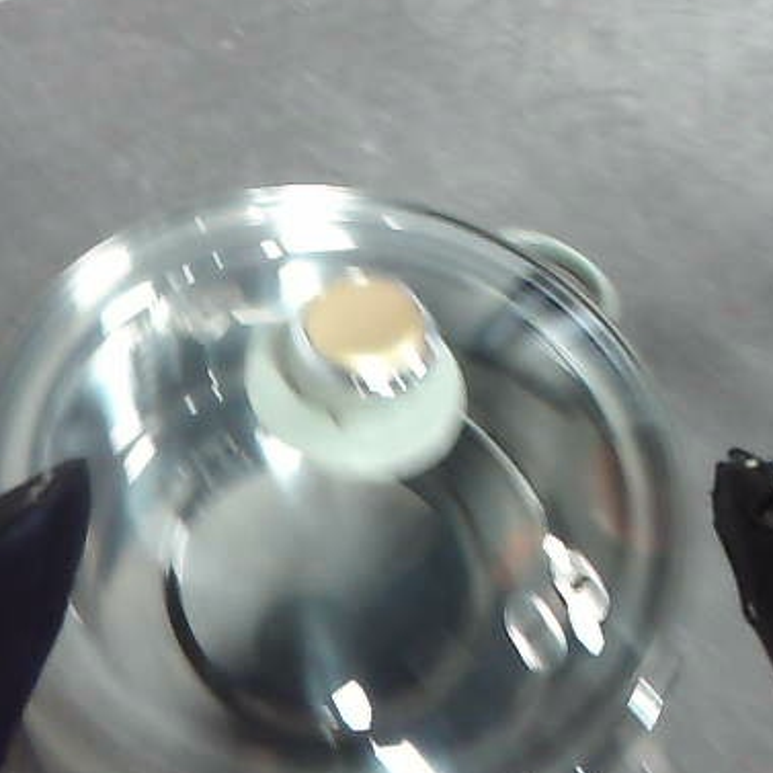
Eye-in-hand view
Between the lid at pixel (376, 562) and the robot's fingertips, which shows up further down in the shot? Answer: the lid at pixel (376, 562)
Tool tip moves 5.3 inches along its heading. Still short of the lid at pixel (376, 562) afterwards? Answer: yes
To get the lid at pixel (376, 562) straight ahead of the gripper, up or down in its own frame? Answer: down
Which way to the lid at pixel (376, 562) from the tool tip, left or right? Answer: left
